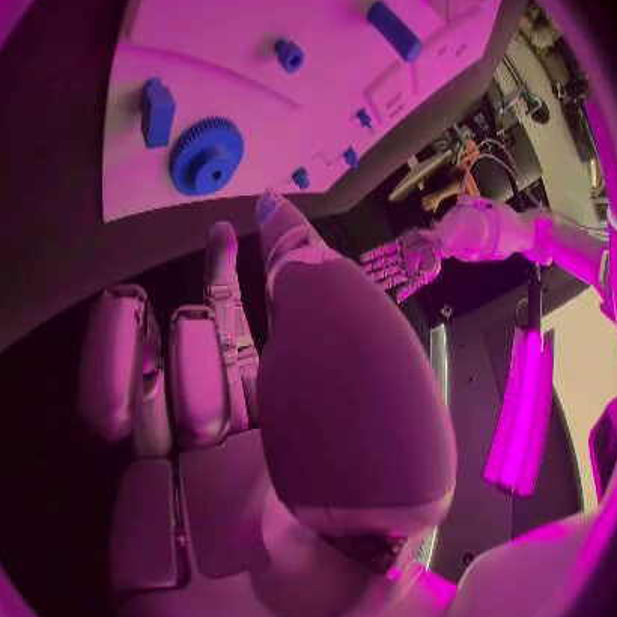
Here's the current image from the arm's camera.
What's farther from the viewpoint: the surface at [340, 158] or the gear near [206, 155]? surface at [340, 158]
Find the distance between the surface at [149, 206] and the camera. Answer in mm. 128
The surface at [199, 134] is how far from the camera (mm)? 102
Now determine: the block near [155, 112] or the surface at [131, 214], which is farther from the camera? surface at [131, 214]
